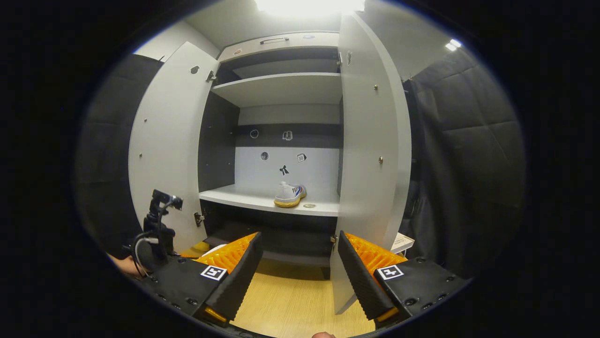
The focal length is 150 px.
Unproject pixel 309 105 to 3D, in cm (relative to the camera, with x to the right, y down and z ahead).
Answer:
(3.8, -35.6, 63.8)

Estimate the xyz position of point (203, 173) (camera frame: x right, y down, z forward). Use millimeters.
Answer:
(-366, 4, 471)

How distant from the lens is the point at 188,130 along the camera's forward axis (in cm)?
36.2

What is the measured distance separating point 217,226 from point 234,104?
634 mm

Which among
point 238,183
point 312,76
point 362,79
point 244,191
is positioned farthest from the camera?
point 238,183

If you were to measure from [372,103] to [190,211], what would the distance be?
1.878 feet

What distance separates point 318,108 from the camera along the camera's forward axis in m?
0.635

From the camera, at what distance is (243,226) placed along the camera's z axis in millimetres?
591

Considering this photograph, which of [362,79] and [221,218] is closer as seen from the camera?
[362,79]

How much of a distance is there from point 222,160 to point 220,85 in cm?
37.1

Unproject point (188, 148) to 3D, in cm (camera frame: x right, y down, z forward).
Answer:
(-36.6, -9.0, 37.5)

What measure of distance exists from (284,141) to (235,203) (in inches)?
15.24

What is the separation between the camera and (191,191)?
39.7 centimetres

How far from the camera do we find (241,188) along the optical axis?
622mm

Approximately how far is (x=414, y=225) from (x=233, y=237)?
113.5 centimetres

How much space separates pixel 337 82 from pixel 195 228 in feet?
2.493

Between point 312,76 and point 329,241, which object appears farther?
point 329,241

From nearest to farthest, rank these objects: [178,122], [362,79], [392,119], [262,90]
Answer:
[392,119], [362,79], [178,122], [262,90]

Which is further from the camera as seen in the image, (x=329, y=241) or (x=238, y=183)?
(x=238, y=183)

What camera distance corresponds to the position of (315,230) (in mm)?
607

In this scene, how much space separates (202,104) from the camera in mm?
394

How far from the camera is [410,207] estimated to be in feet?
2.751

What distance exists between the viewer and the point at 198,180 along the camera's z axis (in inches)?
17.33
